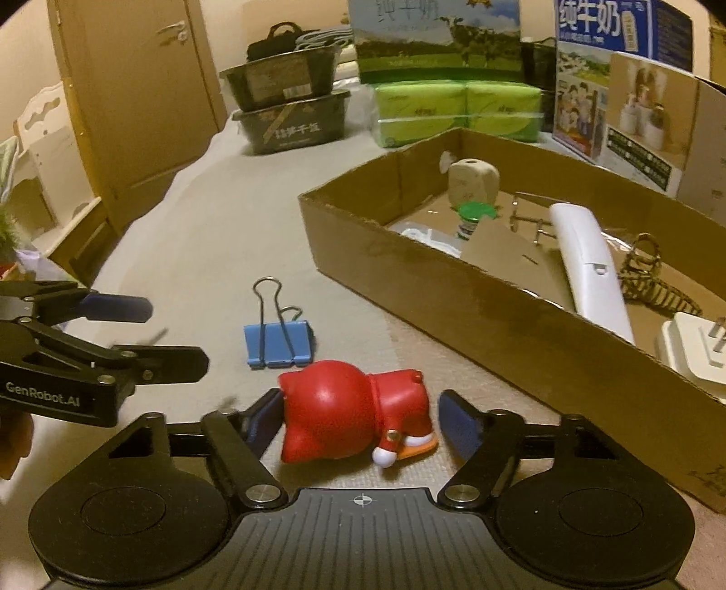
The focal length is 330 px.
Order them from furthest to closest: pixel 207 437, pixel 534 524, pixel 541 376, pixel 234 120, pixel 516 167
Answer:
1. pixel 234 120
2. pixel 516 167
3. pixel 541 376
4. pixel 207 437
5. pixel 534 524

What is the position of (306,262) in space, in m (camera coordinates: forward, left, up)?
(0.269, 0.045, 0.042)

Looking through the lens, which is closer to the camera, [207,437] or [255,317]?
[207,437]

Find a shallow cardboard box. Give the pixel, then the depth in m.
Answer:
(513, 309), 0.135 m

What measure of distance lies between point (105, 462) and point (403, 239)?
0.491ft

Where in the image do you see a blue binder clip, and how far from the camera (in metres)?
[278,343], 0.195 metres

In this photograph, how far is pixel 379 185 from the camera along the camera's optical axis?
0.263m

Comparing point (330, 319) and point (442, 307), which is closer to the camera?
point (442, 307)

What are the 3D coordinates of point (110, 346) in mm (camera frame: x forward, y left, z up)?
(228, 212, -27)

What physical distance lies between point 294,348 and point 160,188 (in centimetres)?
189.1

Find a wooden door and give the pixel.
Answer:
(136, 91)

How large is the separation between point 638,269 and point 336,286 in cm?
24.7

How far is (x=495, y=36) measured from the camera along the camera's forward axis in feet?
1.193

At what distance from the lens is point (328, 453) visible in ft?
0.434

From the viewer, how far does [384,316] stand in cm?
21.7

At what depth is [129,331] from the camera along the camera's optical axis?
238mm

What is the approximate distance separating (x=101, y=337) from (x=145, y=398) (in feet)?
0.350

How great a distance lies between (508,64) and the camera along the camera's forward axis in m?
0.397

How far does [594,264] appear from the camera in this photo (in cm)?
17.8

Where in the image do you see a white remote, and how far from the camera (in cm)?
(590,268), 17.8 cm

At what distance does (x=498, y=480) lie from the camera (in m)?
0.062
